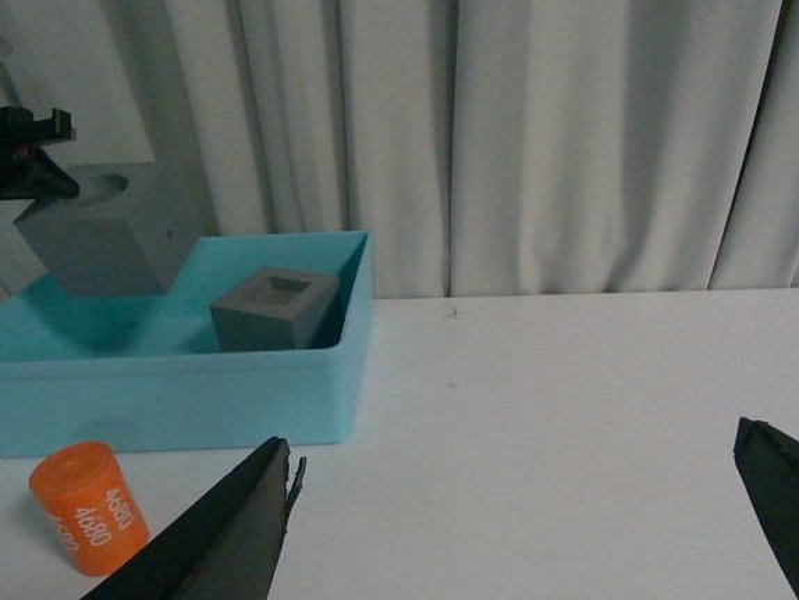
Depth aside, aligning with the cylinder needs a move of 9.0 in left and 8.0 in down.
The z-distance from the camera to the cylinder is 13.3 in.
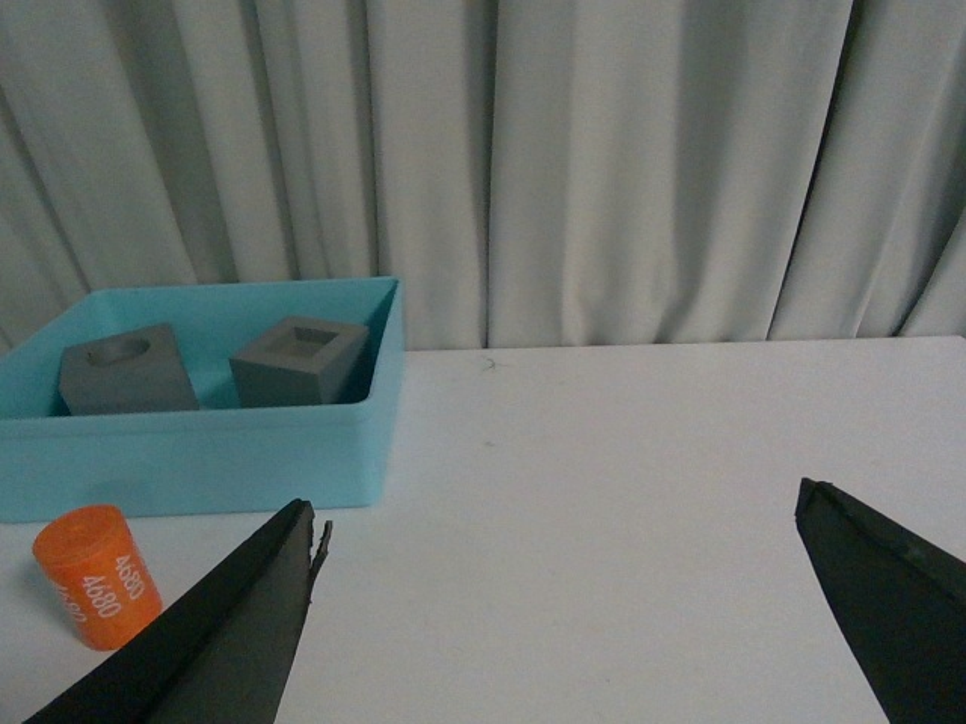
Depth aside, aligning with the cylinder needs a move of 9.0 in left and 8.0 in down.
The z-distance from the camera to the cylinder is 13.4 in.
